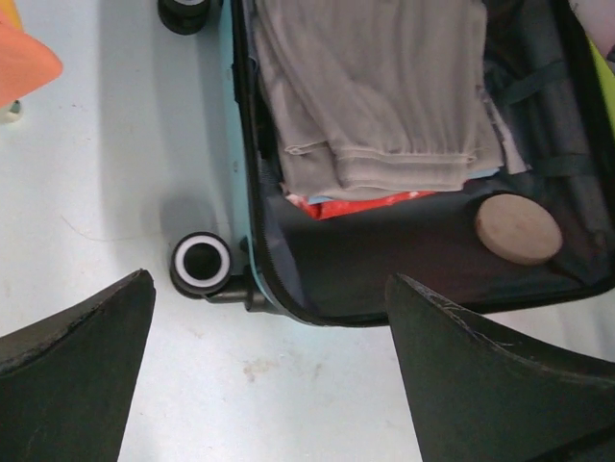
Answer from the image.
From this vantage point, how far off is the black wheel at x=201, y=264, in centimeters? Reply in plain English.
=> The distance from the camera to the black wheel at x=201, y=264 is 35.2 centimeters.
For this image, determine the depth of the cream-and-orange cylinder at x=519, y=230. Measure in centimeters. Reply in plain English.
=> The cream-and-orange cylinder at x=519, y=230 appears at a camera distance of 47.3 centimeters.
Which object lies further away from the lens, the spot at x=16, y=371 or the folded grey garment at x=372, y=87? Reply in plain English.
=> Between the spot at x=16, y=371 and the folded grey garment at x=372, y=87, the one lying at greater depth is the folded grey garment at x=372, y=87.
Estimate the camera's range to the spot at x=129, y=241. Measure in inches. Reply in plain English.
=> Looking through the camera, the spot at x=129, y=241 is about 14.8 inches away.
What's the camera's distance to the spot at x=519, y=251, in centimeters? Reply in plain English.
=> The spot at x=519, y=251 lies at roughly 45.5 centimeters from the camera.
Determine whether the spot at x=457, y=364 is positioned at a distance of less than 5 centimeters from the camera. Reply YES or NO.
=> NO.
